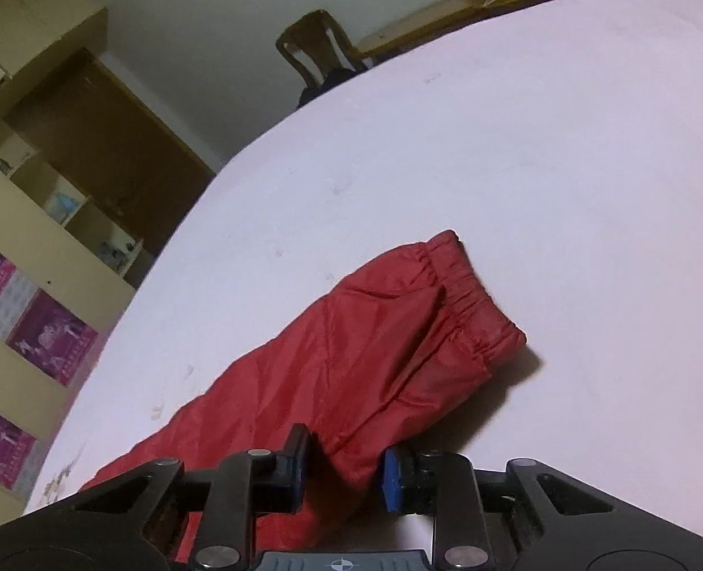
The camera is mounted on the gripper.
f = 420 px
**depth of the point at x=481, y=448
Give it in cm.**
14.3 cm

**depth of the wooden chair at pixel x=320, y=55
Give it in cm.**
185.0 cm

**depth of the point at x=182, y=86
Give it in cm.**
251.2 cm

**depth of the point at x=207, y=366
Give it in cm.**
32.1 cm

